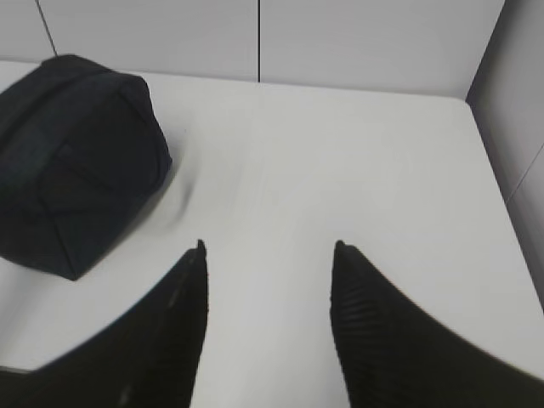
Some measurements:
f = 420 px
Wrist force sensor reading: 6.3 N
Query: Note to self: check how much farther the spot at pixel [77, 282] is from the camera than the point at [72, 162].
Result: 2.9 inches
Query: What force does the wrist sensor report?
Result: 6.3 N
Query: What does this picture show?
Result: A dark, angular object rests at the left of a plain white surface bordered by pale panels, with two dark gripper fingers reaching in from the bottom.
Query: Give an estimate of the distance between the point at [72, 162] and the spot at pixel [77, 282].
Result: 6.3 inches
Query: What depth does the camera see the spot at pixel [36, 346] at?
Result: 17.5 inches
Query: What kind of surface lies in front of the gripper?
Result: A smooth, plain white surface
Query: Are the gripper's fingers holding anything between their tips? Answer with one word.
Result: No
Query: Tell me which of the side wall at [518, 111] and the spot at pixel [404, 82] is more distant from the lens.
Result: the spot at pixel [404, 82]
